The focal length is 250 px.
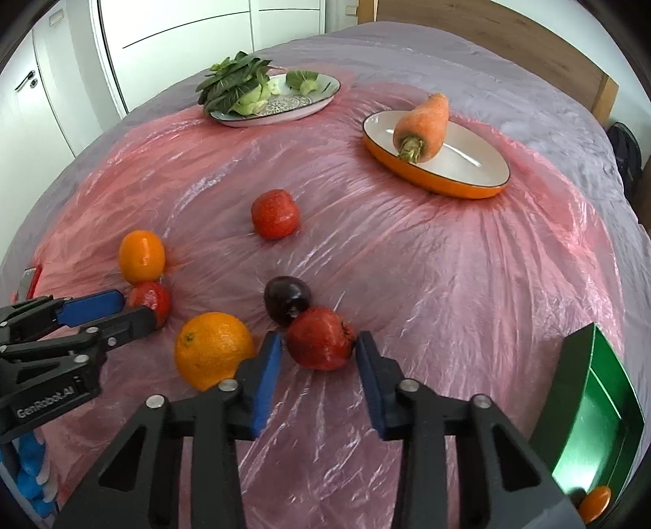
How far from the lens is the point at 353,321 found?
0.133 metres

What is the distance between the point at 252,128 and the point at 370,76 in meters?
0.265

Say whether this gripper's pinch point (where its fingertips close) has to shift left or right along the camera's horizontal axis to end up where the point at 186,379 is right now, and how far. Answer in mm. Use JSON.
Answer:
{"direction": "left", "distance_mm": 70}

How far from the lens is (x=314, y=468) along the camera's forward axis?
3.70 inches

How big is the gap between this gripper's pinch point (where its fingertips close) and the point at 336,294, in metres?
0.030

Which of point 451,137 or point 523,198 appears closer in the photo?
point 523,198

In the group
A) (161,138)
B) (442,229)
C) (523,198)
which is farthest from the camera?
(161,138)

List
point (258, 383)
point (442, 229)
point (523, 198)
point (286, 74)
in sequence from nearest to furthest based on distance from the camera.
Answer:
point (258, 383) → point (442, 229) → point (523, 198) → point (286, 74)

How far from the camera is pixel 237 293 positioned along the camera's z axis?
0.485 ft

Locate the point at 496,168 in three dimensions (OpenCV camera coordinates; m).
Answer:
(0.193, -0.113, 0.201)

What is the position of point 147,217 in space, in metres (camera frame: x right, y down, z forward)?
(-0.147, -0.047, 0.176)

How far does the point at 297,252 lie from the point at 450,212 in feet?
0.415

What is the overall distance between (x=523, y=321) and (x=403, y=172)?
6.06 inches

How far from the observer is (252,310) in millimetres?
143

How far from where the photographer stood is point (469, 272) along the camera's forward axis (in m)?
0.144

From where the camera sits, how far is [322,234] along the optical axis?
16.6 cm

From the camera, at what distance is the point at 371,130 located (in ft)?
0.753

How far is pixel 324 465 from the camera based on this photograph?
95mm

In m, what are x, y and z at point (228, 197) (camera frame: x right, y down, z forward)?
(-0.072, -0.061, 0.187)

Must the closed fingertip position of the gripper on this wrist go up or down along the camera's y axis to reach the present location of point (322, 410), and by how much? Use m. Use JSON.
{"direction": "down", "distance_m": 0.031}

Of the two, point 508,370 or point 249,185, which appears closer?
point 508,370

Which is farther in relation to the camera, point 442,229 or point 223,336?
point 442,229

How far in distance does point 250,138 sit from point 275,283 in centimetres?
17.7

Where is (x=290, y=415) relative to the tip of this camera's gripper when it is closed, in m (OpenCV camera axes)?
(-0.014, 0.034, -0.020)

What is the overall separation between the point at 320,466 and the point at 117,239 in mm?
227

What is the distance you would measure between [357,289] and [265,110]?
300 millimetres

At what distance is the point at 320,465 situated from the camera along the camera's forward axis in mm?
95
